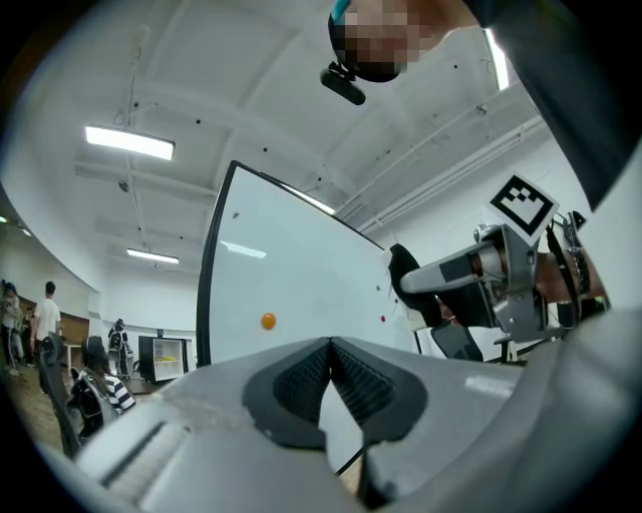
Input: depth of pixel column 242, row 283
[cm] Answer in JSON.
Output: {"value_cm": 28.0}
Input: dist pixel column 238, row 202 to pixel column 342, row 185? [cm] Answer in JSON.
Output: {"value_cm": 289.2}
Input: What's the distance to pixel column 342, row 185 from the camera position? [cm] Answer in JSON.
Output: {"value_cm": 284.8}
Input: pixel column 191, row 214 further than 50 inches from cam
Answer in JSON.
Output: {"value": true}
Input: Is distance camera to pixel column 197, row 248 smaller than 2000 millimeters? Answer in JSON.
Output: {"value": false}
